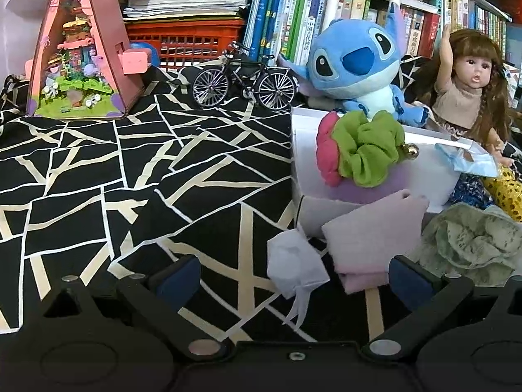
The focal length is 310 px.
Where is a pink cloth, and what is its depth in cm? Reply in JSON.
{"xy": [364, 239], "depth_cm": 18.4}
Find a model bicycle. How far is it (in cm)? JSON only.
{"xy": [269, 85], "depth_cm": 48.6}
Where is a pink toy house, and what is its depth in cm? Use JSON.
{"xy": [84, 70], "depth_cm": 33.4}
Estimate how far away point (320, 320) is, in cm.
16.9
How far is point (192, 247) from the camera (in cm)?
20.0
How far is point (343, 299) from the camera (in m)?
0.185
